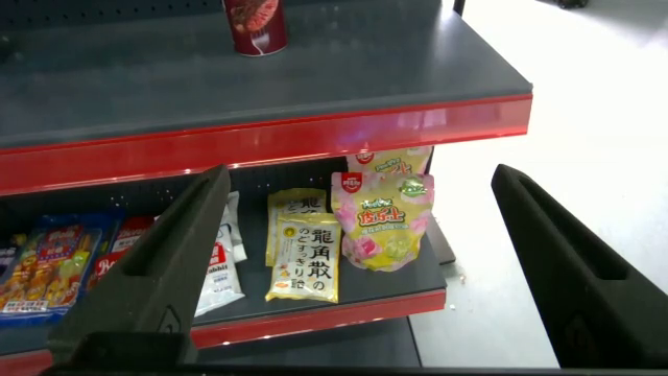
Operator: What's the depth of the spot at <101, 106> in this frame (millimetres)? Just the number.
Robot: 342
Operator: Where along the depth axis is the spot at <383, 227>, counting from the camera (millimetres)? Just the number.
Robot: 618
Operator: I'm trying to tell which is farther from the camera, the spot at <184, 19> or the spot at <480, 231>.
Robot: spot at <480, 231>
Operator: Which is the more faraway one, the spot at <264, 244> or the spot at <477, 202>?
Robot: spot at <477, 202>
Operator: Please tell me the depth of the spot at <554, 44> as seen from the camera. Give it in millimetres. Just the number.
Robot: 2205
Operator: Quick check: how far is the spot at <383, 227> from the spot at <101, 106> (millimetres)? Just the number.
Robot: 450
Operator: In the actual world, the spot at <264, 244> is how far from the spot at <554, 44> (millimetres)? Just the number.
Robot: 2393
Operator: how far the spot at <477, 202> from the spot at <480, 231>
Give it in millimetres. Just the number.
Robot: 151
